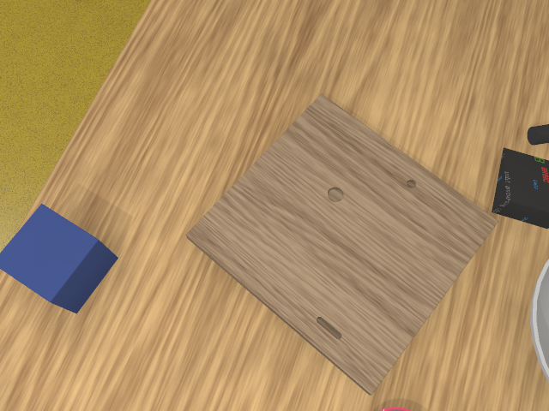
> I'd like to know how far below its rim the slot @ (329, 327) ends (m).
0.010
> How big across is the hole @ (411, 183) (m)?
0.009
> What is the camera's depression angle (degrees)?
69
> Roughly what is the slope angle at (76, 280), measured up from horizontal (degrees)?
90
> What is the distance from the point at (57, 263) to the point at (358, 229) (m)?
0.255
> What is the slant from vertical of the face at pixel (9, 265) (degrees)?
90
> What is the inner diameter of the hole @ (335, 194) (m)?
0.015
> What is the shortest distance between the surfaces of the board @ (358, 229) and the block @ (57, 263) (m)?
0.064
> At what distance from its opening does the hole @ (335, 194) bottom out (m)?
0.006
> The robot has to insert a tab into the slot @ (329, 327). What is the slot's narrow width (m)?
0.006
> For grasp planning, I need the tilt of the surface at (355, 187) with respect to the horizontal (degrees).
0
